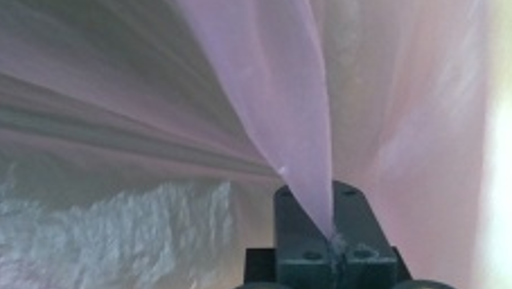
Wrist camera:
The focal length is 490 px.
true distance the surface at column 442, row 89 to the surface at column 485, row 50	2.6 centimeters.
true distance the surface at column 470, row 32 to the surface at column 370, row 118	6.0 centimeters.
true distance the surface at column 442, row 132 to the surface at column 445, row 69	3.3 centimeters.
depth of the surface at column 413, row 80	20.1 centimeters.
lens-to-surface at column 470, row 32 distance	20.9 centimeters.
